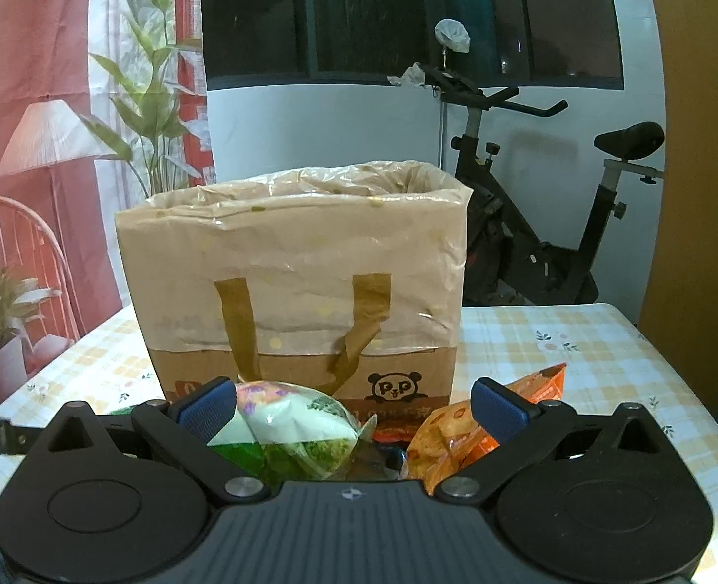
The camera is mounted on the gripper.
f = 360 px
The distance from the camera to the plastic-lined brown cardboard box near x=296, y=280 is 276 millimetres.
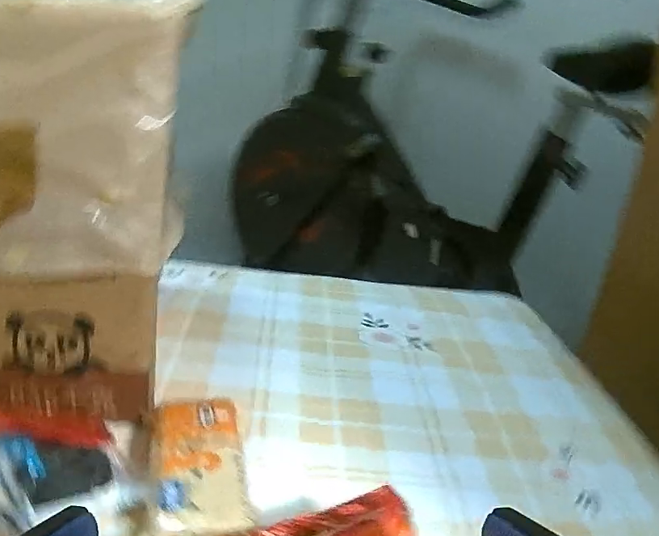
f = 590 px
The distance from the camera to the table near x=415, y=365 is 416 millimetres.
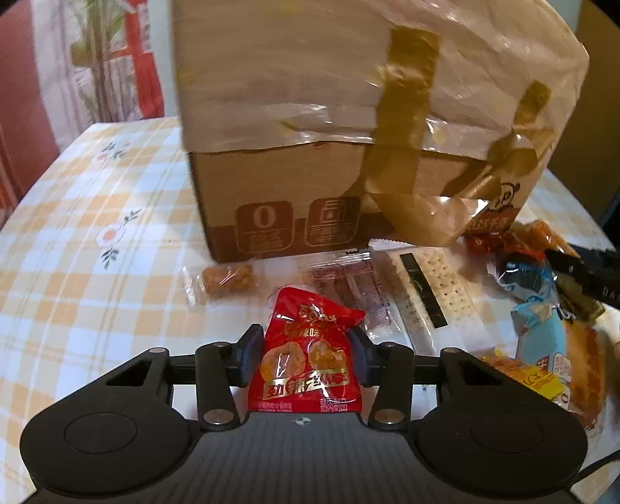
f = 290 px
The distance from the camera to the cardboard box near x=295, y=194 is 164 millimetres.
